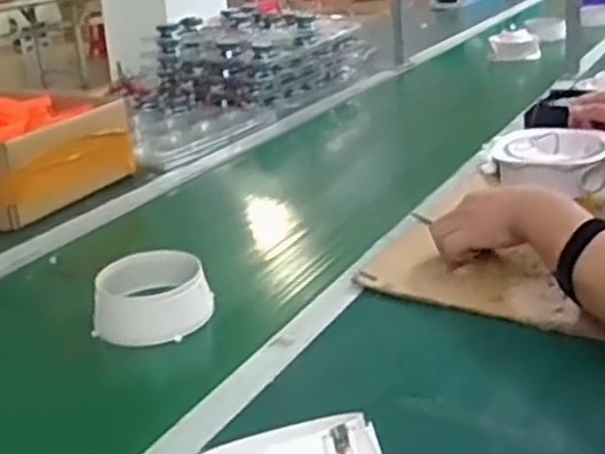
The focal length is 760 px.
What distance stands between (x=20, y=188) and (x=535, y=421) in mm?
739

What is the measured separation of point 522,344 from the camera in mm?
700

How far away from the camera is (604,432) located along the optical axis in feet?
1.931

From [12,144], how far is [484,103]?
4.438 ft

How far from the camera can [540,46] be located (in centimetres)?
192.7

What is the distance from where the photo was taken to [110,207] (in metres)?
1.111

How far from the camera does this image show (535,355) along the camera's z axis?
2.237 ft

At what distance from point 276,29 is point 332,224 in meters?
0.546

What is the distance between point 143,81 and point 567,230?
1.169 meters

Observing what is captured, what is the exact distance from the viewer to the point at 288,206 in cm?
184.5

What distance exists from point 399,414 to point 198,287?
28.7 cm

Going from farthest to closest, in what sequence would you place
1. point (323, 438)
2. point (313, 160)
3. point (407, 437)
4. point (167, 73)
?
1. point (313, 160)
2. point (167, 73)
3. point (407, 437)
4. point (323, 438)

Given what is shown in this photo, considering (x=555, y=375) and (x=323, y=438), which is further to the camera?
(x=555, y=375)

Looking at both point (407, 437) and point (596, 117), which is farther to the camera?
point (596, 117)

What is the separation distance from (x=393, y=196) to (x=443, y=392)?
4.585 feet

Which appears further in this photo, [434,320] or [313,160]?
[313,160]

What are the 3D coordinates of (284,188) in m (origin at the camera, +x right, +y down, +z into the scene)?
(-0.044, -0.094, 1.832)

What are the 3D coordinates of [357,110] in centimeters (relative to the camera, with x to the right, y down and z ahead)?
(13.3, -28.3, 183.4)

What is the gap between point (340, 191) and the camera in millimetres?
1920

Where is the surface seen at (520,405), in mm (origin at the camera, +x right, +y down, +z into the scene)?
(174, 141, 619)

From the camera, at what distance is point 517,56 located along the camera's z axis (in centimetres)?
194.0

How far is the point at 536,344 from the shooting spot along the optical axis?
2.296ft

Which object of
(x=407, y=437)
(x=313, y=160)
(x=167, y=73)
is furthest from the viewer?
(x=313, y=160)
